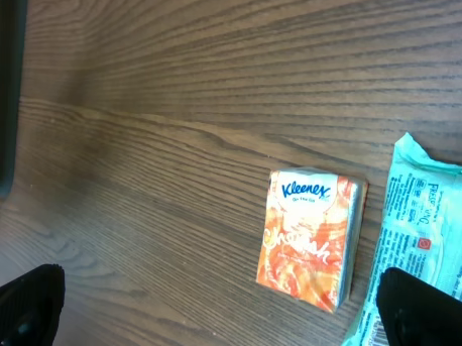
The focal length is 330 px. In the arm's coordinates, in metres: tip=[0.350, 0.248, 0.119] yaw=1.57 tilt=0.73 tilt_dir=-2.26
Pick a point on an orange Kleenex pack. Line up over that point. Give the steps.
Orange Kleenex pack: pixel (317, 198)
Where the gripper would land: (328, 229)
Offset right in the image ≈ -0.006 m
Offset up in the image ≈ 0.016 m
Image right, in the arm's axes = (cos(yaw), sin(yaw)) = (cos(1.57), sin(1.57)) = (0.001, 1.000)
Image up, in the arm's axes = (-sin(yaw), cos(yaw)) = (-1.000, 0.001)
Move = offset right * image right + offset up * image up = -0.006 * (0.001, 1.000) + 0.016 * (-1.000, 0.001) = (-0.016, -0.006) m
Target = tip + move = (0.350, 0.248) + (-0.016, -0.006) = (0.334, 0.242) m
Length of the move = sqrt((-0.016)^2 + (-0.006)^2) = 0.017 m
Lined up to begin with (within 0.02 m)? 0.017 < 0.02, so yes
